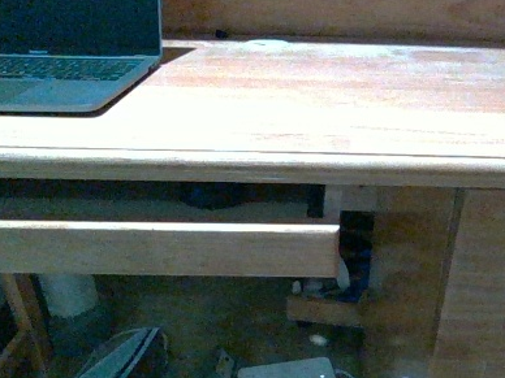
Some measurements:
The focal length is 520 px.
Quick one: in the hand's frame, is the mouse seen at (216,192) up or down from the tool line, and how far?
down by 10.4 centimeters
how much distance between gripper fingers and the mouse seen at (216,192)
30.8 centimeters
